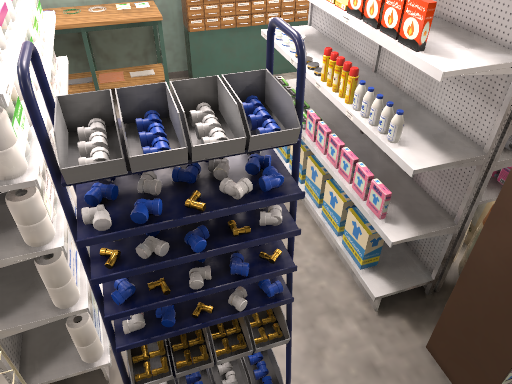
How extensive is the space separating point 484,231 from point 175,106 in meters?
1.44

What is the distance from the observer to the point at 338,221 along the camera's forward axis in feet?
8.92

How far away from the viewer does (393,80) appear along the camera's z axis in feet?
8.28

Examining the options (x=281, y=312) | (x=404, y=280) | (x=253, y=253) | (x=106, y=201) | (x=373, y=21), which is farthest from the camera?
(x=404, y=280)

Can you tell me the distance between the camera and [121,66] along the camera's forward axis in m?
4.81

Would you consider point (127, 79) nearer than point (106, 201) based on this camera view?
No

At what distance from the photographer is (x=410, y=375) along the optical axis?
7.204 ft

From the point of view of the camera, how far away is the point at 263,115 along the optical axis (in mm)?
1031

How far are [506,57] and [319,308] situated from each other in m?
1.62

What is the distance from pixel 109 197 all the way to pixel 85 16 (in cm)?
369.4

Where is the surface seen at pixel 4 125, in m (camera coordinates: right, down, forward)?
(-0.763, -0.202, 1.269)

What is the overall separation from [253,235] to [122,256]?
343 mm

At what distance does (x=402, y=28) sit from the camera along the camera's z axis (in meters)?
1.76

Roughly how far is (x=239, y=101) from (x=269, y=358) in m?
1.23

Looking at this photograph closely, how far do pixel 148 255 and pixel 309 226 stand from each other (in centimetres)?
213.6

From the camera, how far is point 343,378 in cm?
218.0

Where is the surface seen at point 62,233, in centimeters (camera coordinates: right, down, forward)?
(-74.4, 16.0, 160.7)

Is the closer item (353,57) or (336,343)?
(336,343)

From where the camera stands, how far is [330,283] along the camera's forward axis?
266.5cm

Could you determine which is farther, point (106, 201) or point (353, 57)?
point (353, 57)

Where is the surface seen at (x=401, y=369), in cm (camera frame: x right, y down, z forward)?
(77.3, 94.3, 222.1)

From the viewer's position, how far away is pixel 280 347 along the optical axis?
91.13 inches

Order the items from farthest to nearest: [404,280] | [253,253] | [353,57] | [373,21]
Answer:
[353,57] > [404,280] > [373,21] > [253,253]
